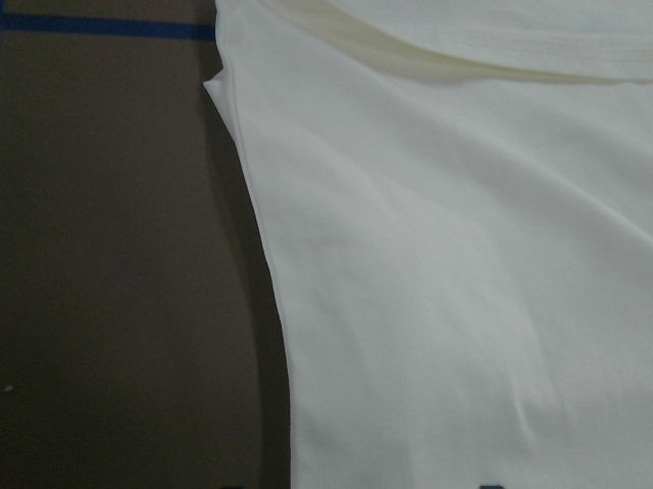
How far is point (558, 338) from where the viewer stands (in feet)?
0.733

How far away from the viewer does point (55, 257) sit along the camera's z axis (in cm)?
19.0

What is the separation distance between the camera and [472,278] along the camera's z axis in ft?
0.735

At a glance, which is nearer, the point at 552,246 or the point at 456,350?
the point at 456,350

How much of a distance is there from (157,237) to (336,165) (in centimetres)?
8.7

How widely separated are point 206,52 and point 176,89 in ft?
0.084

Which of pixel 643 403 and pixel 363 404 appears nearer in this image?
pixel 363 404

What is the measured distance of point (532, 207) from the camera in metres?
0.240

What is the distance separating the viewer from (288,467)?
18.3 cm

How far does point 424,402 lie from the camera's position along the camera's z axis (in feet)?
0.643

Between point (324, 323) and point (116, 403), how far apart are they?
0.086 meters

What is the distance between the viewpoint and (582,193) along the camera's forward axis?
24.3 centimetres

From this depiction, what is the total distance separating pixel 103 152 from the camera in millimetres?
208

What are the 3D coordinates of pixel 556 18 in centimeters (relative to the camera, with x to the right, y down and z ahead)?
(13.7, -13.7, 28.2)

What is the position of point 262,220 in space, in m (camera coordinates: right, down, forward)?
(-0.028, -0.012, 0.210)

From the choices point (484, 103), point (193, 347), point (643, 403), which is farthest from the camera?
point (484, 103)

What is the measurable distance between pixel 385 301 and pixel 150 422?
0.343 feet

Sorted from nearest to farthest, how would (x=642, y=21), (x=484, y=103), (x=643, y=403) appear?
(x=643, y=403)
(x=484, y=103)
(x=642, y=21)

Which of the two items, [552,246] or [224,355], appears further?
[552,246]

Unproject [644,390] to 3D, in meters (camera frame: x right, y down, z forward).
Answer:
(0.148, 0.067, 0.220)

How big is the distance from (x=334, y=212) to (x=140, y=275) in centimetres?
8.7

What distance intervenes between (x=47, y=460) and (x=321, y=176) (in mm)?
155

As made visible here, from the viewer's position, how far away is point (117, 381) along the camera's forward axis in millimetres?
181
